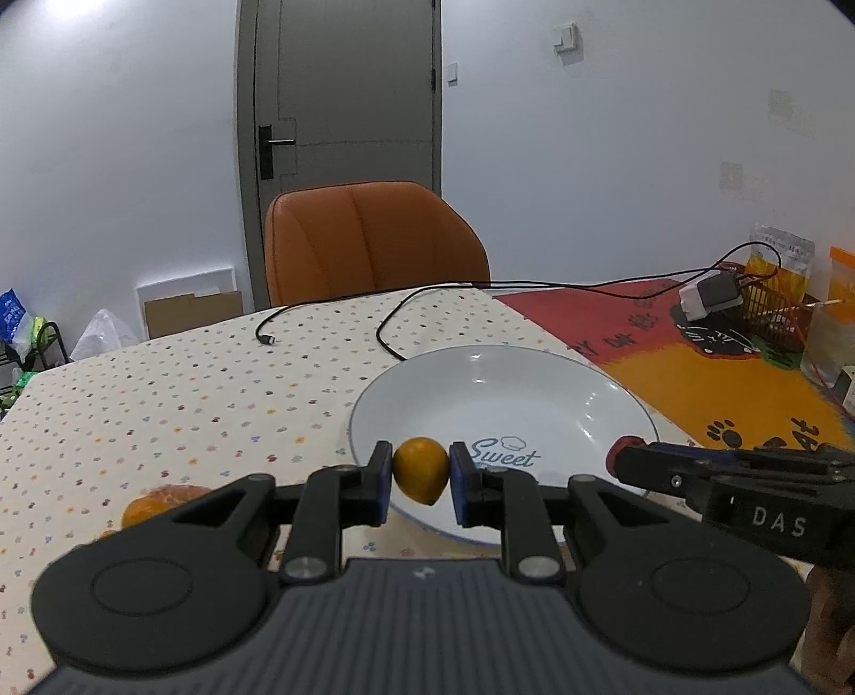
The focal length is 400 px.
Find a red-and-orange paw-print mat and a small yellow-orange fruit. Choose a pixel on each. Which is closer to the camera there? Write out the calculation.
Red-and-orange paw-print mat: at (695, 385), depth ~ 36.4 cm
Small yellow-orange fruit: at (421, 469), depth ~ 13.3 cm
Compare the depths: 13.3 < 36.4
Answer: small yellow-orange fruit
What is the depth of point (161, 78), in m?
1.04
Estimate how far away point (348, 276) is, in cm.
69.2
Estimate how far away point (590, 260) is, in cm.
103.0
